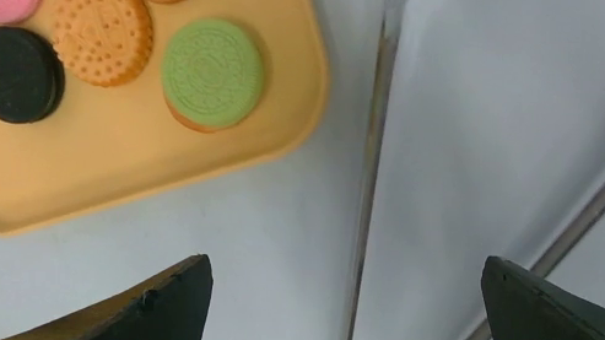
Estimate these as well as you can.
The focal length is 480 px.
In the camera's view, which direction should the gripper travel to reach the black cookie at pixel [16, 70], left or right?
Answer: left
For someone facing the lens head-on, which arm, left or right, could reach the black cookie at pixel [16, 70] without crossing their body?
Answer: right
To slide the yellow tray at pixel [112, 149] away from the centre of the photo, which side of it should you push on, right or left?
Answer: right
